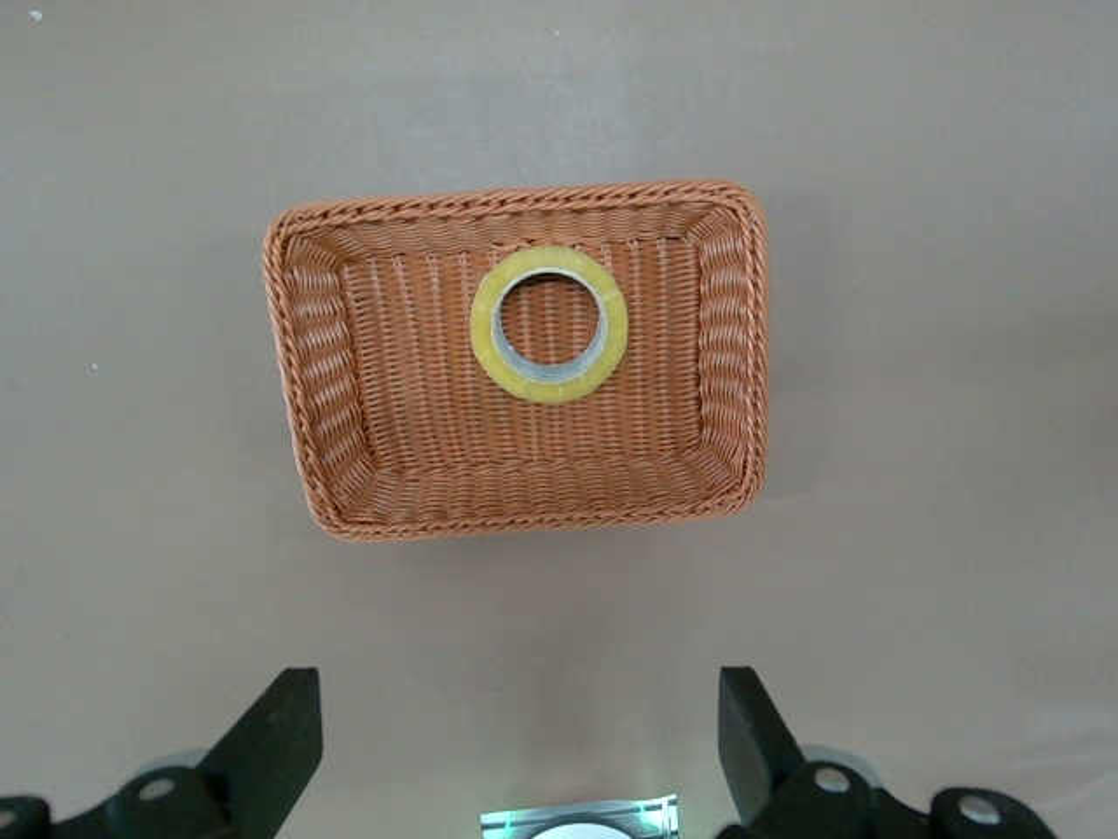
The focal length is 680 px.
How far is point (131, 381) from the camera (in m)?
0.535
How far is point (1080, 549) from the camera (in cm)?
60.5
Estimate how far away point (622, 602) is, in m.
0.602
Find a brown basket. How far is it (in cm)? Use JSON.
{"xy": [413, 446], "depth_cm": 55.2}
